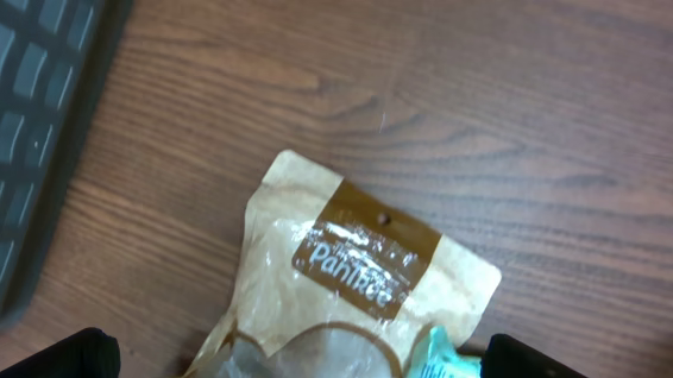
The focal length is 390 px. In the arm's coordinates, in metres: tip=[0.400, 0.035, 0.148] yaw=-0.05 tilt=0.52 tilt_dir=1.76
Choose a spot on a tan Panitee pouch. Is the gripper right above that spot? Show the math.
Tan Panitee pouch: at (354, 278)
Spot straight below the gripper: (323, 284)
Gap right in the image ~ 0.018 m
Gap up in the image ~ 0.003 m
Image right, in the arm's axes = (cos(yaw), sin(yaw)) = (cos(-0.05), sin(-0.05)) = (0.999, -0.050)
Image up, in the arm's axes = (-sin(yaw), cos(yaw)) = (0.050, 0.999)
Move = gap right * image right + gap up * image up = 0.018 * (0.999, -0.050) + 0.003 * (0.050, 0.999) = (0.018, 0.002) m
Goal = tip + move = (0.400, 0.035) + (0.018, 0.002) = (0.418, 0.037) m
Distance to move = sqrt(0.018**2 + 0.002**2) = 0.018 m
Lined up (within 0.02 m)? 0.018 < 0.02, so yes
